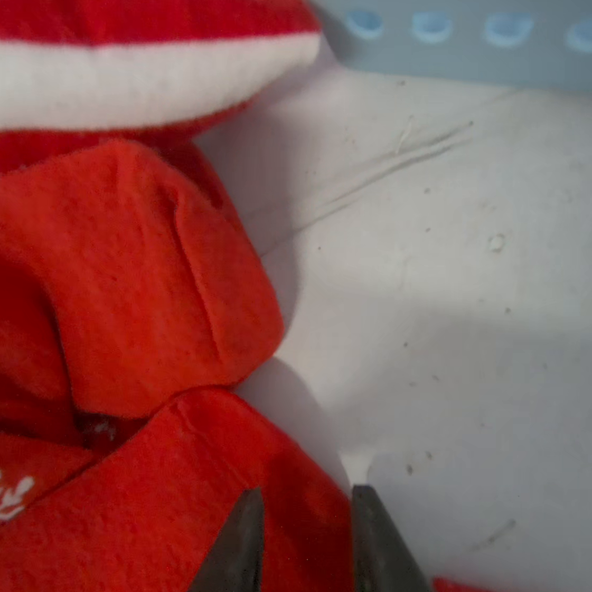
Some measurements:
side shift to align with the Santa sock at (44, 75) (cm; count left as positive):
5.6
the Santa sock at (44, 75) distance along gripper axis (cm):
2.4
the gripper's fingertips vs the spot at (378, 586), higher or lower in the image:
higher
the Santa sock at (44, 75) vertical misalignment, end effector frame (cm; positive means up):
9.5
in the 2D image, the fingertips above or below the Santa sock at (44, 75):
below
